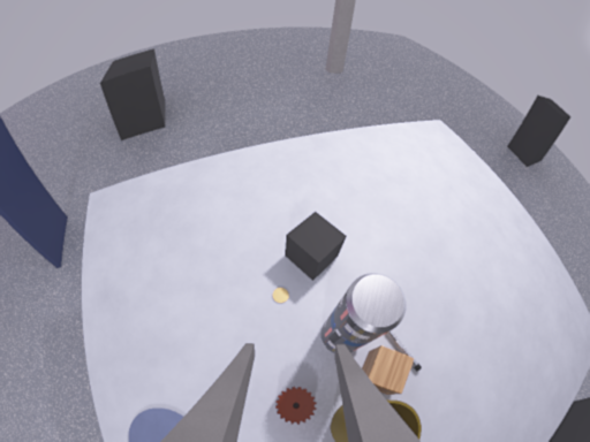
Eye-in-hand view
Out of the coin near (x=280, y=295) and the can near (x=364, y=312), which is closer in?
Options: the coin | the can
the can
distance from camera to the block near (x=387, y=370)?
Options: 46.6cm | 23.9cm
23.9cm
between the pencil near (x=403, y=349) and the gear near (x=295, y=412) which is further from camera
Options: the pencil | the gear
the pencil
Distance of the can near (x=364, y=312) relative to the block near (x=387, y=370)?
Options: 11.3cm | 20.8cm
11.3cm
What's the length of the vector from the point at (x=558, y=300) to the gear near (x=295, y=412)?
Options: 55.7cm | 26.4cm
55.7cm
